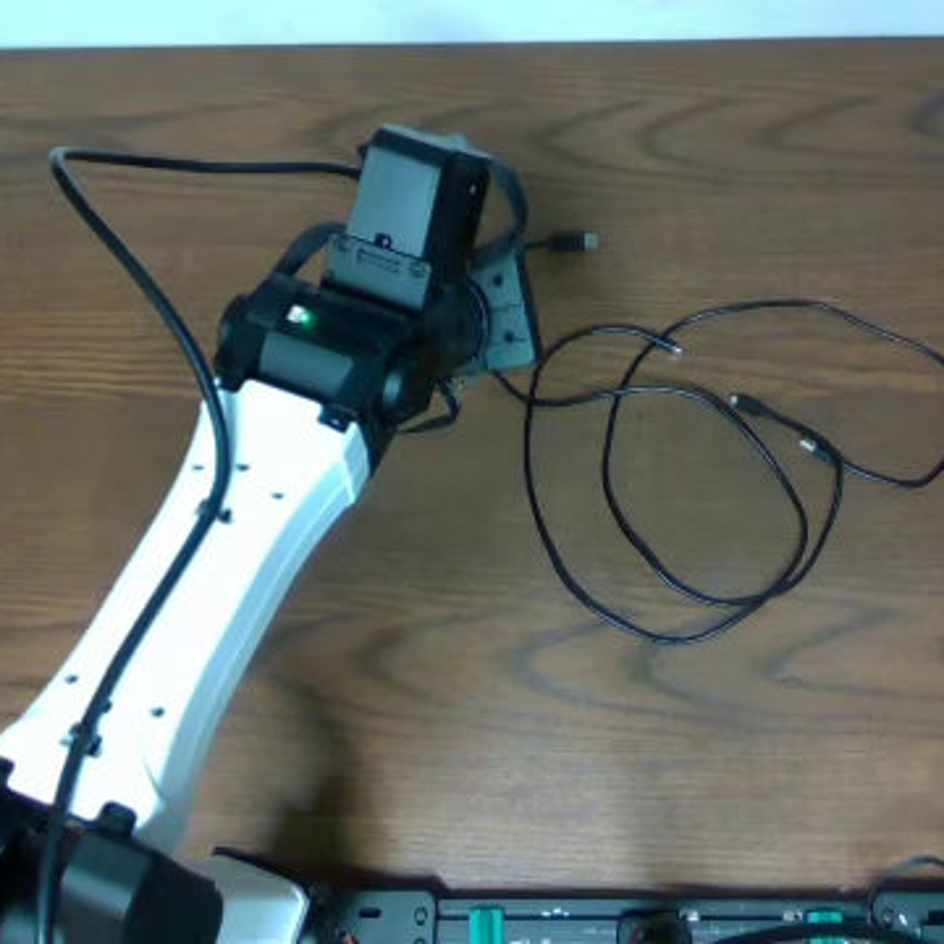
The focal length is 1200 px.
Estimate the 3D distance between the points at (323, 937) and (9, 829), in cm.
29.0
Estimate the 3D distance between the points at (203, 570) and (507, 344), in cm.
26.7
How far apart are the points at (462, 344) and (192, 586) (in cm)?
22.6
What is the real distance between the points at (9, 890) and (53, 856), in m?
0.019
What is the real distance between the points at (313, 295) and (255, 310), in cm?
2.5
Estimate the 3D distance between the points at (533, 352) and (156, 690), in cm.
30.8
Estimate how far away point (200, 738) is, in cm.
44.9
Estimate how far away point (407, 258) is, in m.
0.541
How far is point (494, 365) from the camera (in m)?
0.672
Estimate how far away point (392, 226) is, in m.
0.539
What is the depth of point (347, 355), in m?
0.493
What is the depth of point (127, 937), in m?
0.396
